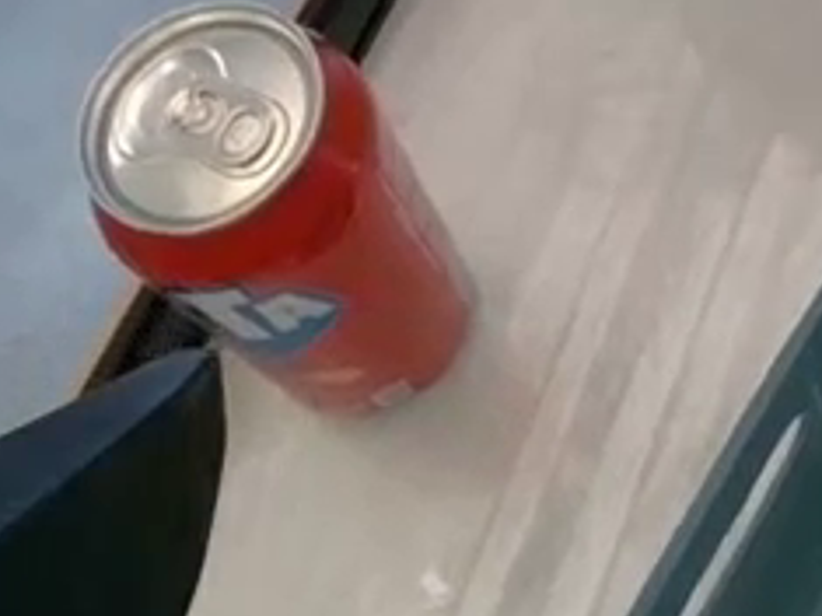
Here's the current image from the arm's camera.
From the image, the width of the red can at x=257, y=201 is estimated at 61 millimetres.
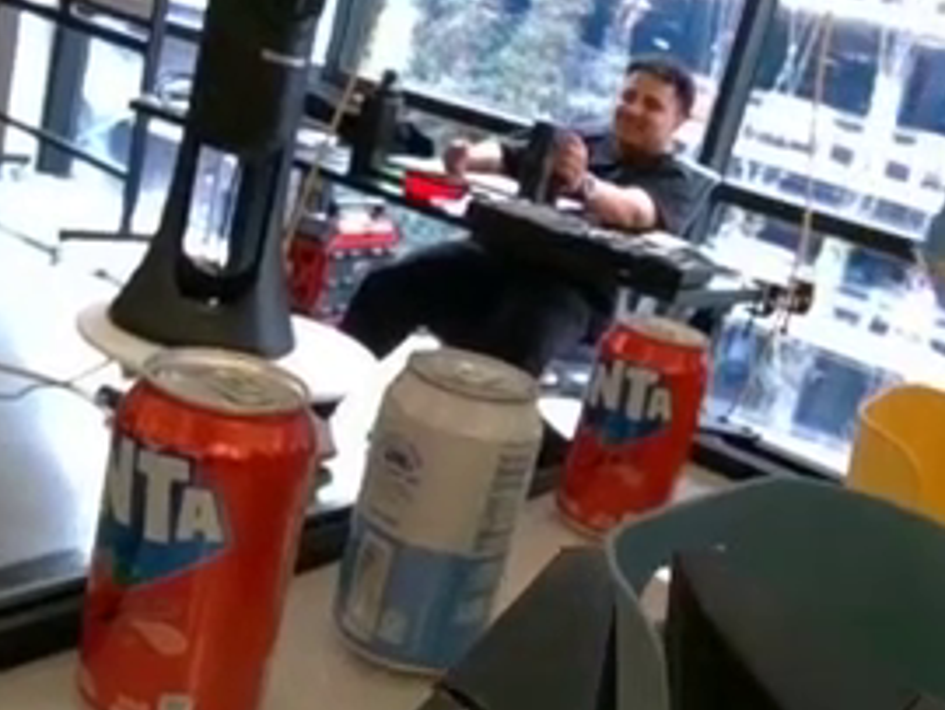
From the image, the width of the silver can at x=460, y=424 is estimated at 63 millimetres.
